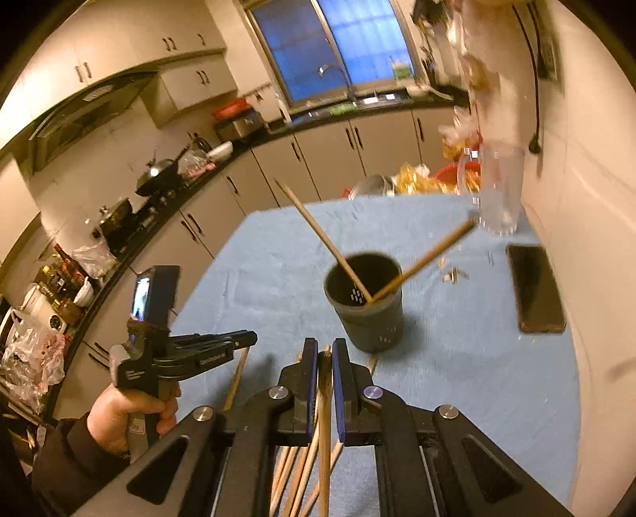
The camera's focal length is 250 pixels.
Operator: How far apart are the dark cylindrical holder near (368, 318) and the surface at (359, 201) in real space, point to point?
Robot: 37.7 centimeters
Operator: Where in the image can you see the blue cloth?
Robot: (477, 378)
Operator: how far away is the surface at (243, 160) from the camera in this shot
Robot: 144.3 centimeters
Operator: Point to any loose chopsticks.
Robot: (298, 477)
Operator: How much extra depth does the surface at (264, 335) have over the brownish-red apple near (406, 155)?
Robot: I can't find the brownish-red apple in this picture.
